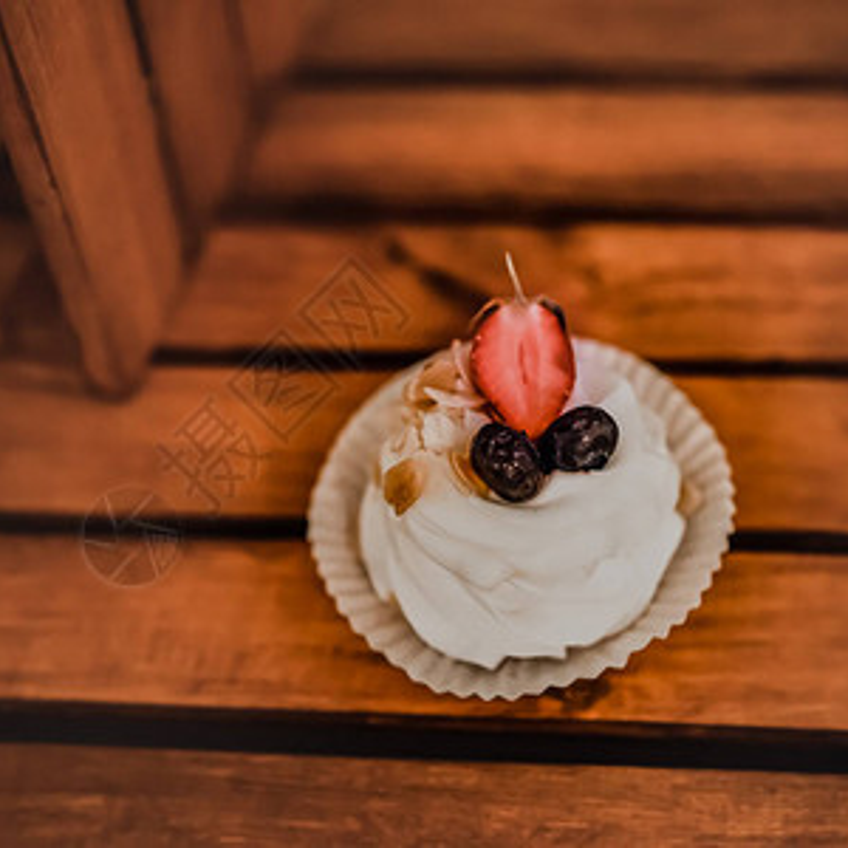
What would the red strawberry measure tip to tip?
Along its longest axis, the red strawberry measures 3.1 centimetres.
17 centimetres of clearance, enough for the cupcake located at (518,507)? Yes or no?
Yes.
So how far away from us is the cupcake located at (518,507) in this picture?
From where the picture was taken, the cupcake located at (518,507) is about 32.0 centimetres away.
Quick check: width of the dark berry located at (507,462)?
The dark berry located at (507,462) is approximately 1.4 centimetres in width.
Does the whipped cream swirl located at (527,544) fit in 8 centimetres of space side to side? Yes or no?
Yes.
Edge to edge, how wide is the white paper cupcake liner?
The real-world width of the white paper cupcake liner is close to 7.7 centimetres.
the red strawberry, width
To fit around the red strawberry, the fingers should spread 1.7 centimetres.
